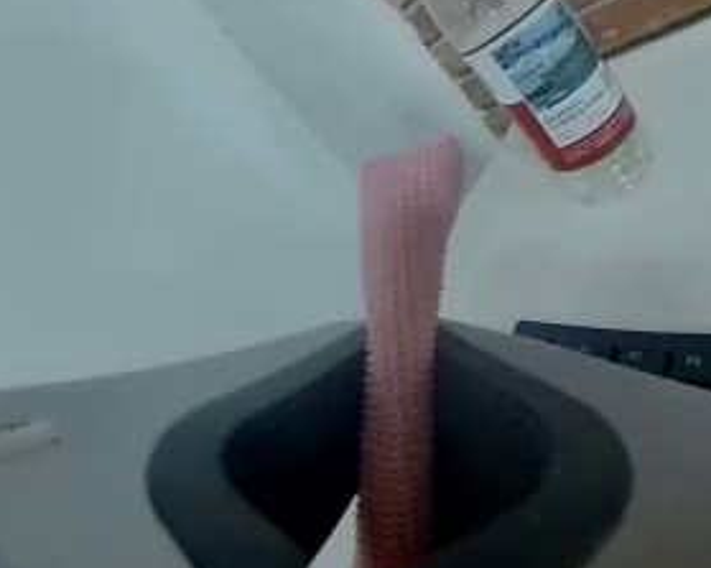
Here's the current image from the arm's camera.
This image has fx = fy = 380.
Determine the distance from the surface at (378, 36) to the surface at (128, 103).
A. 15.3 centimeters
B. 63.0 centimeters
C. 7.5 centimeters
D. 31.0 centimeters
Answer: D
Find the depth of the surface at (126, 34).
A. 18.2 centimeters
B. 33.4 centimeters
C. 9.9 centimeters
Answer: B
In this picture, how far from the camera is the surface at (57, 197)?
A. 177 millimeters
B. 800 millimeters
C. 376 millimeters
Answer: C
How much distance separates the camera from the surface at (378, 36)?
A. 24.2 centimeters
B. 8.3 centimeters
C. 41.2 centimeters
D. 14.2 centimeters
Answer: C
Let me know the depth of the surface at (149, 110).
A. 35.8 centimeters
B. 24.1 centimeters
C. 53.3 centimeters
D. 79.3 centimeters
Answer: A
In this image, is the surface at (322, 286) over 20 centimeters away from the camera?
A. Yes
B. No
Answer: A
